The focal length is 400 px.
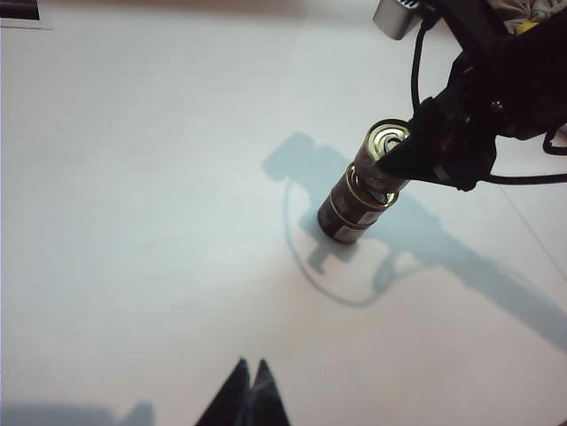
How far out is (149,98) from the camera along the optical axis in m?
0.43

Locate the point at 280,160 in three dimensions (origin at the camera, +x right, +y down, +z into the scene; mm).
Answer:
(-12, -60, 444)

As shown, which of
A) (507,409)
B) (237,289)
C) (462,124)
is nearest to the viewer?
(462,124)

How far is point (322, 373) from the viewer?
329 mm

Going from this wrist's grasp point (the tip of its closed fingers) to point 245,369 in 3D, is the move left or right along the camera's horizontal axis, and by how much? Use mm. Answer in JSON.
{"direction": "left", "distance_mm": 26}

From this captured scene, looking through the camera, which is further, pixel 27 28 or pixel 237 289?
pixel 27 28

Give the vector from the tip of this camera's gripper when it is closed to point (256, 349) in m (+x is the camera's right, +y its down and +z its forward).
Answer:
(-0.018, 0.070, 0.227)

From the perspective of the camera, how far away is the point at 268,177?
0.42 meters

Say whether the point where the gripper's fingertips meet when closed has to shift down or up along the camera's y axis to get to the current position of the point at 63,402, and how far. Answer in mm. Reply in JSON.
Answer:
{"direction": "down", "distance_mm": 85}

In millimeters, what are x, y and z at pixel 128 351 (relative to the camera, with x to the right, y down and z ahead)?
(-118, 99, 292)

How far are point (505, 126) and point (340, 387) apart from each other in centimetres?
22.9

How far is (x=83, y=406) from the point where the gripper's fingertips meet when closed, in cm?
23.0

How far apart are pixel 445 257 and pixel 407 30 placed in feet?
0.90

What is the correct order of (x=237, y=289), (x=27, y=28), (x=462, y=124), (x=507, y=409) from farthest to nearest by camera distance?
(x=27, y=28) > (x=507, y=409) > (x=237, y=289) > (x=462, y=124)

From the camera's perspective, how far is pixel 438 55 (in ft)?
2.31

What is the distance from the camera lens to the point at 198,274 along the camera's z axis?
340 mm

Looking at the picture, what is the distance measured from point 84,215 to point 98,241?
28 mm

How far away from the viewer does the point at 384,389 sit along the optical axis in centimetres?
34.0

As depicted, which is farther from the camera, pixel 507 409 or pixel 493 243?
pixel 493 243

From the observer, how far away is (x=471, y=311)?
0.42m

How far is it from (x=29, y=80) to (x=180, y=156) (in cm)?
16.1

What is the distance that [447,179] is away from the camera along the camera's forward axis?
24.5 cm

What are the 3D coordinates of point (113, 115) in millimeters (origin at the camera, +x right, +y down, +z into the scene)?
(-176, -98, 402)

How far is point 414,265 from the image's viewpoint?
424 mm

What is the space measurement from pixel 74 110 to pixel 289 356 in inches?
12.03

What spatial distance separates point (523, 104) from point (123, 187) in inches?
12.38

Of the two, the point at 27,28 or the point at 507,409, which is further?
the point at 27,28
